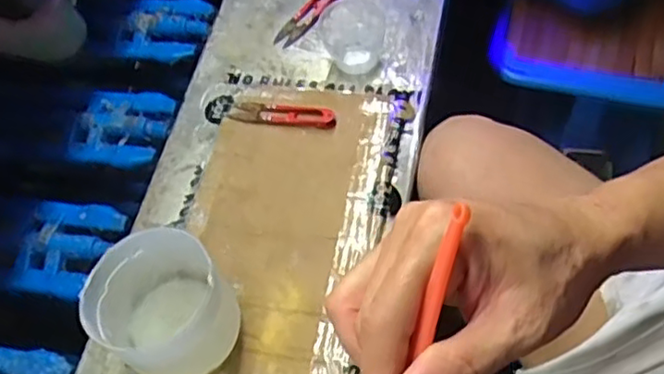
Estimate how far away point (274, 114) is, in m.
0.601
